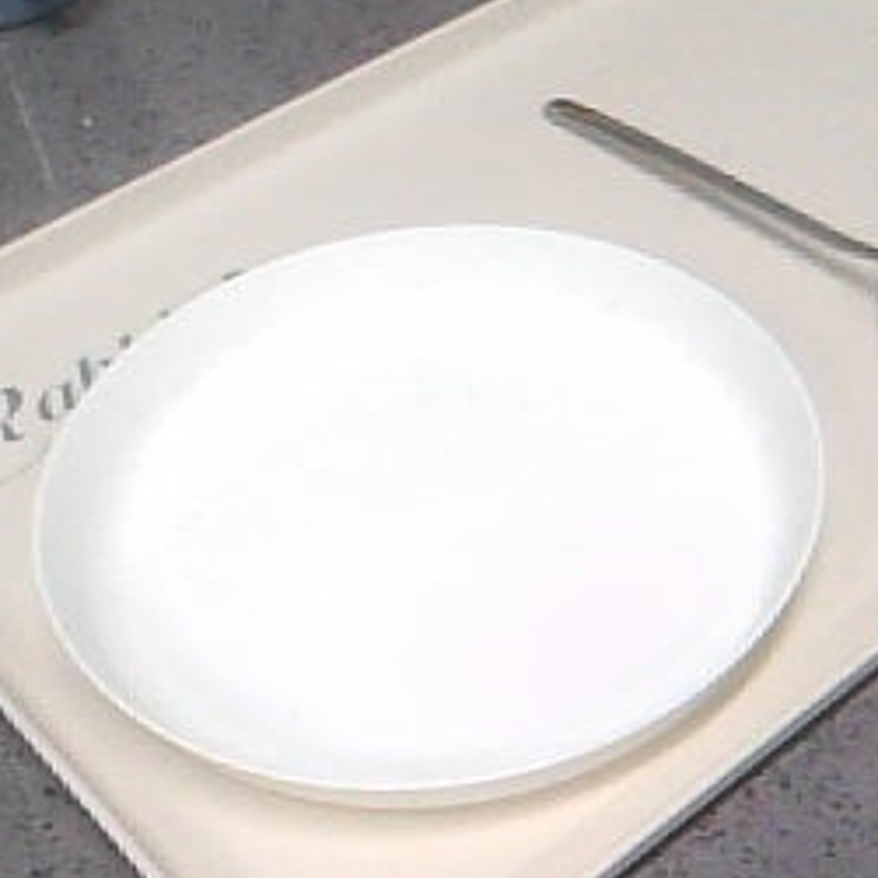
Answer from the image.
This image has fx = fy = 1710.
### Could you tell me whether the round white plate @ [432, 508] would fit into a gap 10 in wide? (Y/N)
Y

